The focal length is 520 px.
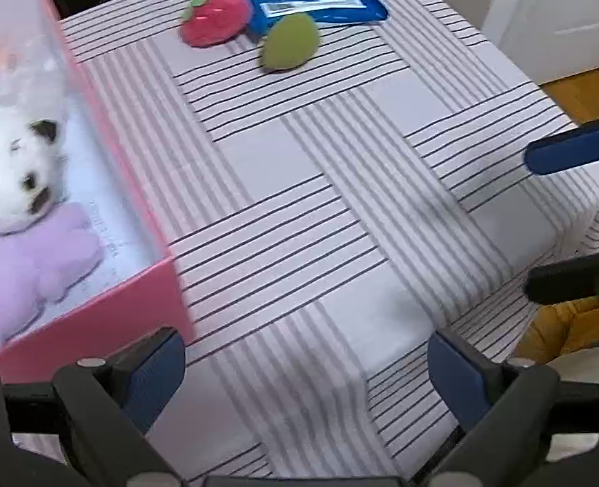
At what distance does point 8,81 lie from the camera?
0.30 meters

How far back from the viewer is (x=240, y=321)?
301 millimetres

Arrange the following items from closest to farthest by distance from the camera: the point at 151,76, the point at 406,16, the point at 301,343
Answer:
the point at 301,343 → the point at 151,76 → the point at 406,16

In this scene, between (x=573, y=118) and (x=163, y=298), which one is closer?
(x=163, y=298)

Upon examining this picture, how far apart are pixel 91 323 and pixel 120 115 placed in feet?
0.72

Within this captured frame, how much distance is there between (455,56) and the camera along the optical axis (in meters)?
0.43

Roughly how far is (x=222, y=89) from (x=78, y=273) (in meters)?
0.18

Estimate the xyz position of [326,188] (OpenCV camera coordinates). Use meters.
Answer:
(0.019, -0.037, 0.350)

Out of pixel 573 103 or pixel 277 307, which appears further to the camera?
pixel 573 103

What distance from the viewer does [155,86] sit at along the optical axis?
0.38 meters

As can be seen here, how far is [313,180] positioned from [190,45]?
16.8cm

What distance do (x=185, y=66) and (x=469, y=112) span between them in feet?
0.77

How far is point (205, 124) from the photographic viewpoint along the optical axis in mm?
369

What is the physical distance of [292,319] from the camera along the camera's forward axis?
305mm

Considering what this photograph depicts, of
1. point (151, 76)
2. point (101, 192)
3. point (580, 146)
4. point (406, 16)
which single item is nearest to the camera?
point (580, 146)

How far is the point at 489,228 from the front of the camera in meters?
0.34

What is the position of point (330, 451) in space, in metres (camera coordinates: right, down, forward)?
(0.019, 0.125, 0.291)

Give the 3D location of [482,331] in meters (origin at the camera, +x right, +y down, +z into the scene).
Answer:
(0.131, 0.064, 0.351)

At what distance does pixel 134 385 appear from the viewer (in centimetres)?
10.6

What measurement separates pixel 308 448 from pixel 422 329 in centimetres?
10.0

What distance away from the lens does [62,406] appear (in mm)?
86

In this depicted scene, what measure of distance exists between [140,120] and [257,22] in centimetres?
12.7

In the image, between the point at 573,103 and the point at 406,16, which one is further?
the point at 573,103
